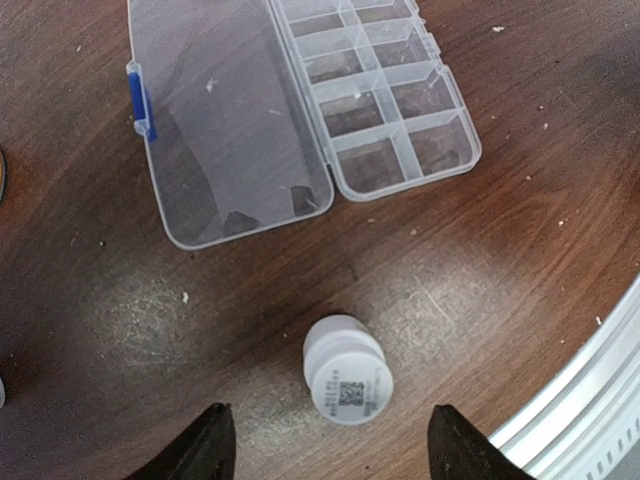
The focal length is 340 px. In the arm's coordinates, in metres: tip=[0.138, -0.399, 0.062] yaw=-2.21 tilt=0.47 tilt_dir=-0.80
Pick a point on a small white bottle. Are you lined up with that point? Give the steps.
Small white bottle: pixel (347, 374)
Spot straight below the gripper: (332, 421)
Error right in the picture ~ 0.004 m
Error up in the picture ~ 0.016 m
Picture right, in the arm's axes = (cos(yaw), sin(yaw)) = (cos(-2.21), sin(-2.21)) = (-0.597, -0.803)
Picture up, in the arm's axes = (-sin(yaw), cos(yaw)) = (0.803, -0.597)
Move = error right * picture right + error up * picture up = 0.004 * (-0.597, -0.803) + 0.016 * (0.803, -0.597) = (0.010, -0.013) m
Goal = tip + move = (0.138, -0.399) + (0.010, -0.013) = (0.148, -0.412) m
Length of the move = sqrt(0.010**2 + (-0.013)**2) = 0.016 m
Lined up (within 0.02 m)? 0.016 < 0.02, so yes
